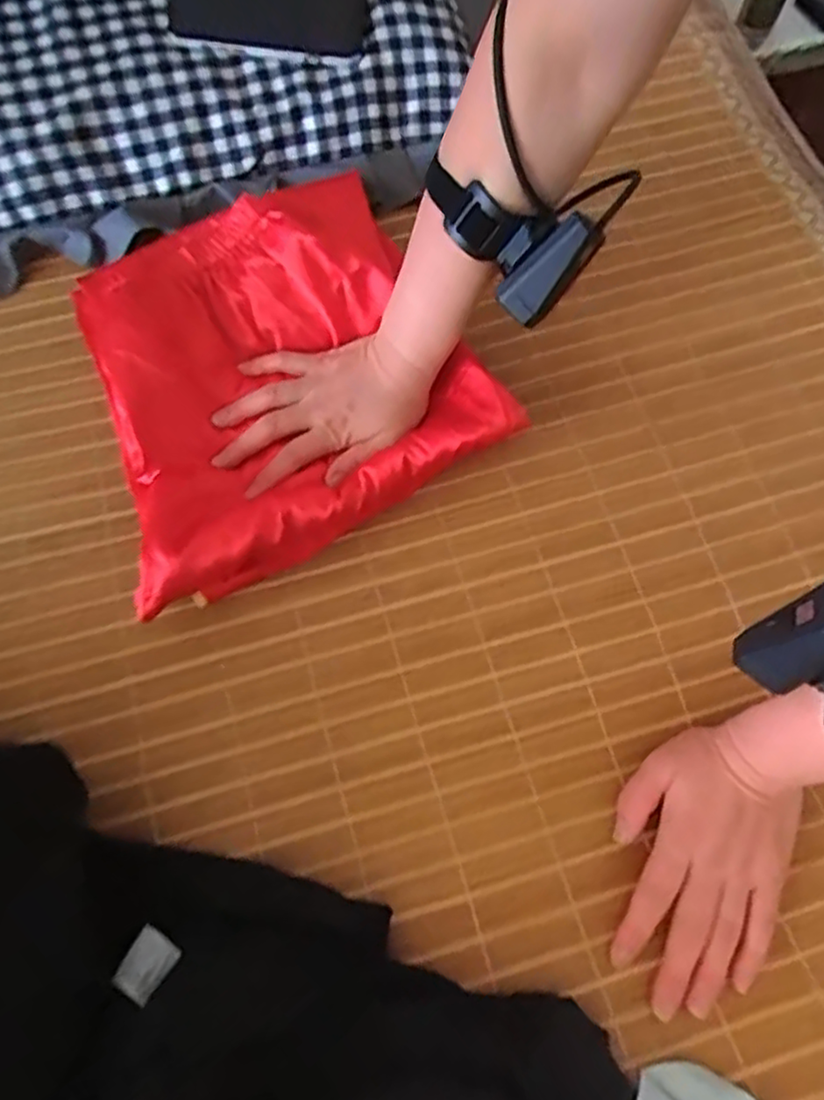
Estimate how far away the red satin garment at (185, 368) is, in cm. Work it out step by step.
Endpoints: (135, 614), (527, 413)
Real span ≈ 32.8 cm
Span in the image = sqrt((527 - 135)^2 + (614 - 413)^2) = 441 px
Focal length ≈ 680 px
Distance from the camera = focal length * real span / span in the image = 680 * 32.8 / 441 = 50.6 cm
